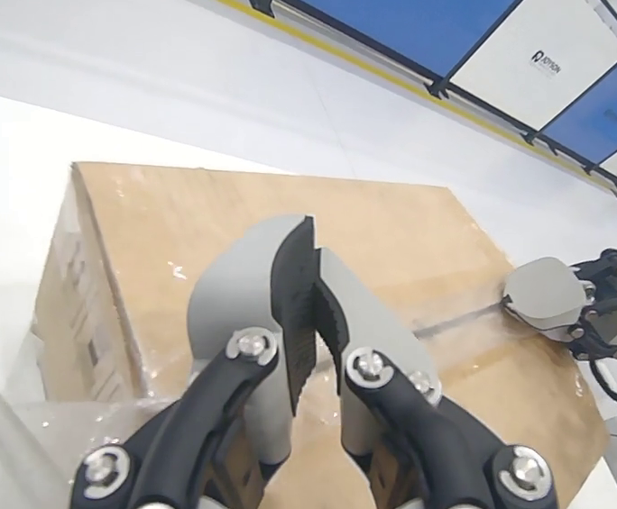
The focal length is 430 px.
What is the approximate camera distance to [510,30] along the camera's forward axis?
2.83m

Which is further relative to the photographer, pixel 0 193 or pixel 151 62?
pixel 151 62

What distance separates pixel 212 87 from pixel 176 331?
1.71 m

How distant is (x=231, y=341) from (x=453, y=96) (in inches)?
140.74

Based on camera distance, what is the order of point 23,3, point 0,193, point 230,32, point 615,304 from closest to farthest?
point 615,304, point 0,193, point 23,3, point 230,32

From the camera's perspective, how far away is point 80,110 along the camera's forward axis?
1.26 m

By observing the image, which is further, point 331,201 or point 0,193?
point 0,193

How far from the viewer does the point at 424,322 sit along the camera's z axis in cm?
24.2

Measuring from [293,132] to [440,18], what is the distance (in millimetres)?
1512

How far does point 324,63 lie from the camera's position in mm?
2372

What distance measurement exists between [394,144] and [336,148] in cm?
49.5

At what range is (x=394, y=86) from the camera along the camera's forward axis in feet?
9.05

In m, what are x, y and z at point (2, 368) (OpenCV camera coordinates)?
(-0.194, 0.072, 0.266)

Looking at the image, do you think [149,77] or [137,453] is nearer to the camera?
[137,453]

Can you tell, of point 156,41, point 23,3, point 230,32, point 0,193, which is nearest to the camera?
point 0,193

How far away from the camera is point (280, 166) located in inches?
65.59

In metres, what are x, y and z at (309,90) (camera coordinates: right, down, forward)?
(0.009, -0.813, 2.122)

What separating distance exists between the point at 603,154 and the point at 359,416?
5.28 m

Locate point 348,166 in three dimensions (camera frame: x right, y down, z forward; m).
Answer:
(0.184, -0.399, 1.945)

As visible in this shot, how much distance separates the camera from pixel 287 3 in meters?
2.31

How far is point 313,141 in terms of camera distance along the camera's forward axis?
1890mm

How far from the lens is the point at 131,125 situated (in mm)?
1343

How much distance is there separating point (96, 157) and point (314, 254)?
0.35 m
